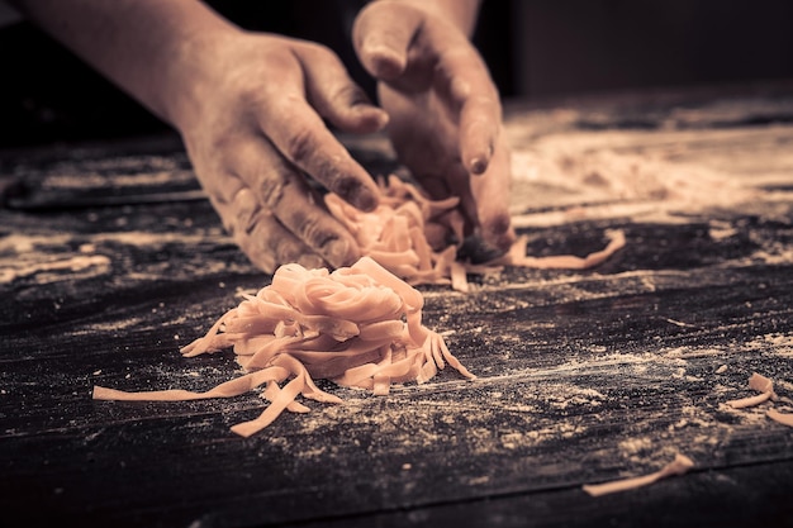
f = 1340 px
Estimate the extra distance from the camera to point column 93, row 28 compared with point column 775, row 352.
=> 29.9 cm.
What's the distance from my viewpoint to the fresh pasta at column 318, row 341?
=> 67.8 cm.
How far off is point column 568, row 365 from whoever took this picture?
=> 67.0 cm.
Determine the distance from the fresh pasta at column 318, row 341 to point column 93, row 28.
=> 40.6 cm.
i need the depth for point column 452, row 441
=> 60.4 cm.
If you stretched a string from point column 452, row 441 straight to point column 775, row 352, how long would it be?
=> 18.4 cm.
